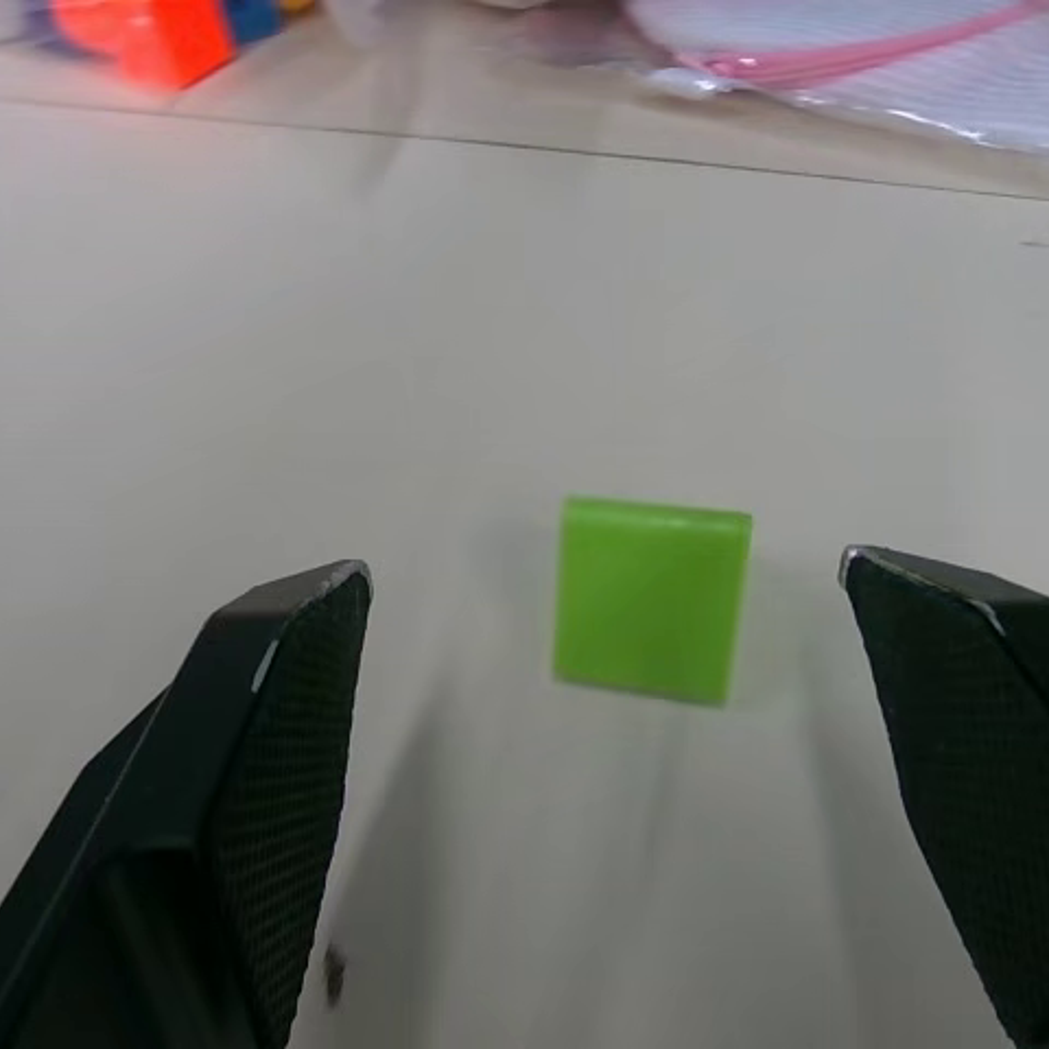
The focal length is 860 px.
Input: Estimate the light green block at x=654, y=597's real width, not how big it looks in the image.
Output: about 1.1 inches
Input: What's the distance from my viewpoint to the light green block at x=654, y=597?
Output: about 5.3 inches
